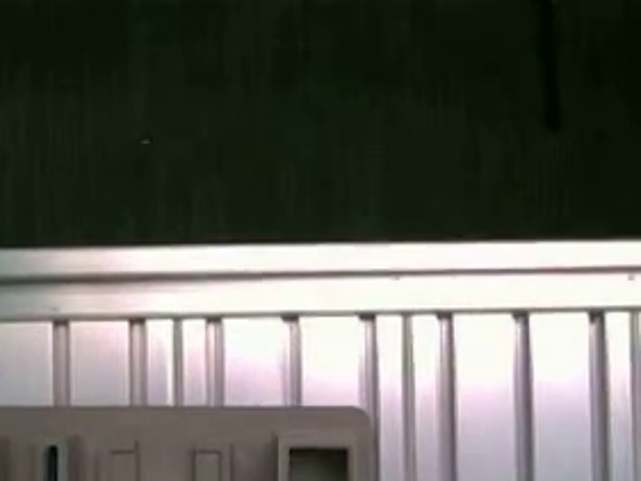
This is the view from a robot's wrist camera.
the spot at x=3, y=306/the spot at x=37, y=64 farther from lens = the spot at x=37, y=64
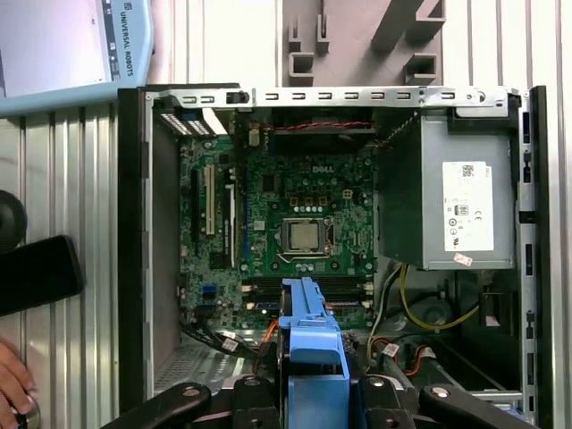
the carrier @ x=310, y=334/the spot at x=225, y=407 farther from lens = the carrier @ x=310, y=334
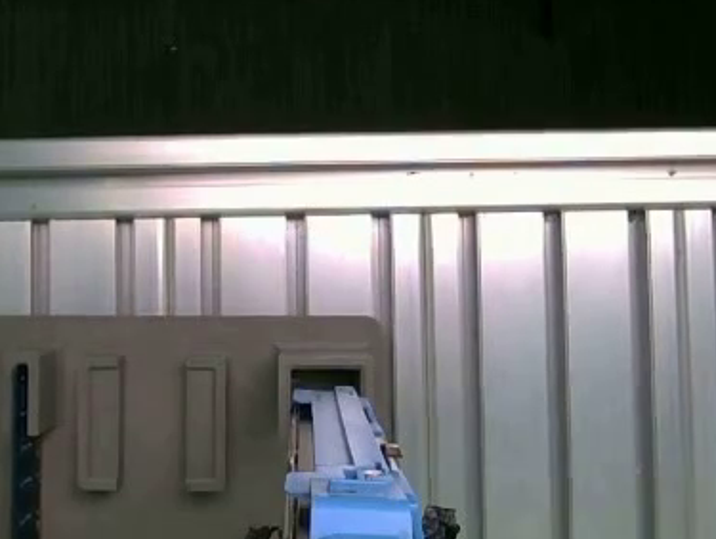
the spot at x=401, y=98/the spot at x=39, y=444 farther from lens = the spot at x=401, y=98
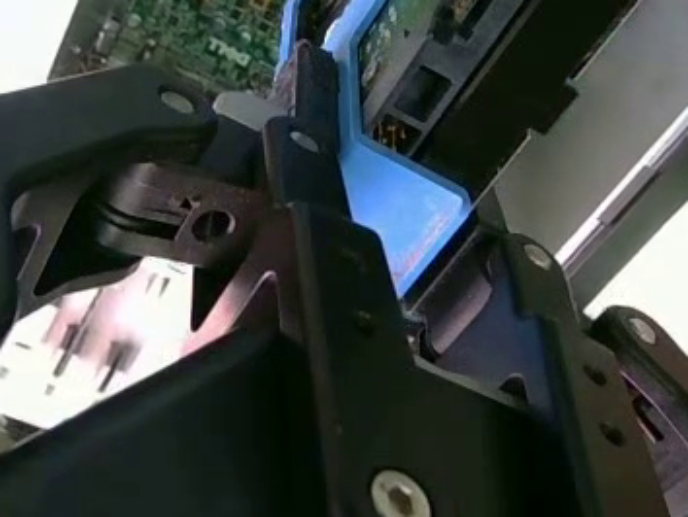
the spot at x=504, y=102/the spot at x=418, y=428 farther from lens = the spot at x=504, y=102
